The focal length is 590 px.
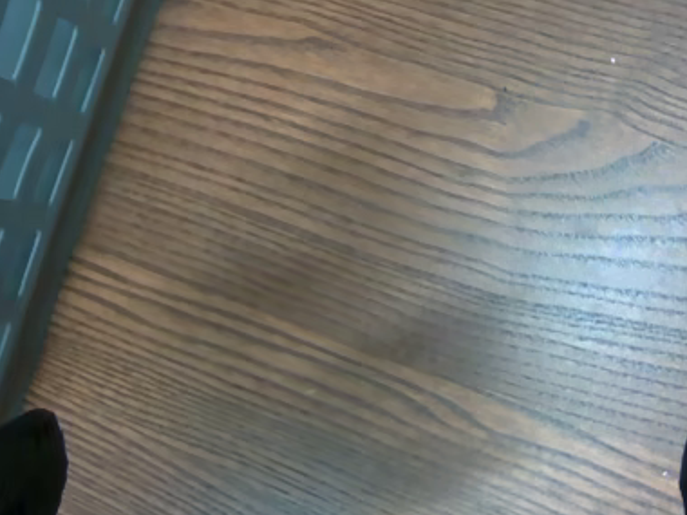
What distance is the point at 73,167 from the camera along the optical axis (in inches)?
8.94

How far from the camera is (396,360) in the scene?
24.8 cm

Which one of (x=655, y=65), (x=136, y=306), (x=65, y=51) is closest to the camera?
(x=65, y=51)

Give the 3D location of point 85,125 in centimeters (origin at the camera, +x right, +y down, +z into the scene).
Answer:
(-9.8, -5.0, 22.5)

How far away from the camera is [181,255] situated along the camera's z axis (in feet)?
0.858

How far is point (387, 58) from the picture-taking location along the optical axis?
0.820ft

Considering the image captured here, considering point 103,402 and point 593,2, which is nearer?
point 593,2

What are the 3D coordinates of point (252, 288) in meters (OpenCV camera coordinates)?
(-0.039, 0.013, 0.257)

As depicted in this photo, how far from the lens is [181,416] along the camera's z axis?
261 mm

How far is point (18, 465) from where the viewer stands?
0.085 metres

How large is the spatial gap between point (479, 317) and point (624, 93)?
0.363 ft

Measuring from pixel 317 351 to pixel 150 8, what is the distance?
167 millimetres

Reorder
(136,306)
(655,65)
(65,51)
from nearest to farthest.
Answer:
(65,51) → (655,65) → (136,306)

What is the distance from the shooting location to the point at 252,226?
25.7 cm

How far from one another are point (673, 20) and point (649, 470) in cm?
18.4

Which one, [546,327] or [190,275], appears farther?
[190,275]

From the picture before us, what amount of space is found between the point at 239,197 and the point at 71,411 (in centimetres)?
12.2

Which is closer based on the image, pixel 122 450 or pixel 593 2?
pixel 593 2

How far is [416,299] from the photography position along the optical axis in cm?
24.7

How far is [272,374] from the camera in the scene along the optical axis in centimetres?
25.5

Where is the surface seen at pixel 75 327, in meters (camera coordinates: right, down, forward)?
(-0.120, 0.032, 0.268)

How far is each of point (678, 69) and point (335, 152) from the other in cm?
14.6

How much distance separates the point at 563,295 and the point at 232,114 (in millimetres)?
161
